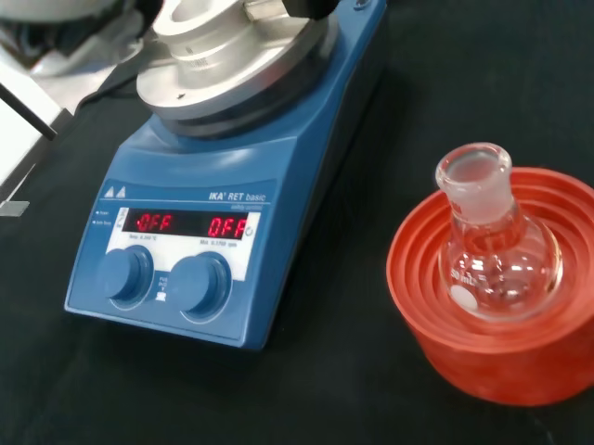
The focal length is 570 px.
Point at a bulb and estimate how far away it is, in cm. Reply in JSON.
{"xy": [499, 259], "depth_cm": 22.7}
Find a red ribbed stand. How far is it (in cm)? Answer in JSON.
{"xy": [533, 362], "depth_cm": 21.4}
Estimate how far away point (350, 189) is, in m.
0.373
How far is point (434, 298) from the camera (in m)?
0.254
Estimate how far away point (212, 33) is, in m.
0.349
